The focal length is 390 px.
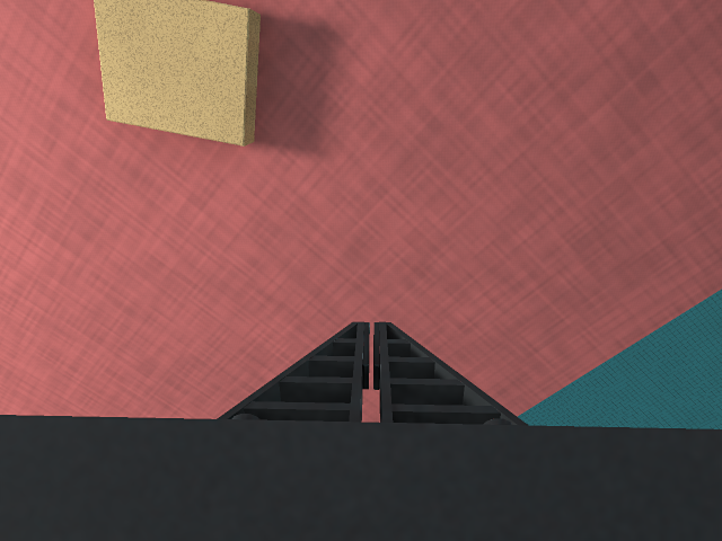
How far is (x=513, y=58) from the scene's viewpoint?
245 mm

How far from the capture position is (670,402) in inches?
48.43

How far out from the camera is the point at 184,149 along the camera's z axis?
28.3 cm

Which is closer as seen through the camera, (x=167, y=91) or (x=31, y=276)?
(x=167, y=91)

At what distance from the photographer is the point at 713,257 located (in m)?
0.292

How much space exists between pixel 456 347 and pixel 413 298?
0.062m

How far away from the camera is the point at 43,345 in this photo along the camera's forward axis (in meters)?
0.373

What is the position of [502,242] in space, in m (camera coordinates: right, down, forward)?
(0.107, -0.021, 0.298)

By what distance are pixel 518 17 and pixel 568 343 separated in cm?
24.7

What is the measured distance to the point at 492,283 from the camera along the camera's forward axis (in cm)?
31.3

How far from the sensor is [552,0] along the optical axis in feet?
0.758

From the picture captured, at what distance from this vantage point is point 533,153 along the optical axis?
0.269 m

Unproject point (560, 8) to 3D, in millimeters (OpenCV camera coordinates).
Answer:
(118, -155, 232)

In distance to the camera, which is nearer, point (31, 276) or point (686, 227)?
point (686, 227)

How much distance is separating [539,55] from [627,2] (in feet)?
0.171

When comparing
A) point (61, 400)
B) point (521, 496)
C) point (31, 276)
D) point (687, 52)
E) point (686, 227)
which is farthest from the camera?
point (61, 400)

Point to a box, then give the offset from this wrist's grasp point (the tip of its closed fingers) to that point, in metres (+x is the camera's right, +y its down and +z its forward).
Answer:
(181, 67), offset (-0.112, -0.140, 0.136)

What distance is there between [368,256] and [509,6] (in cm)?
18.4
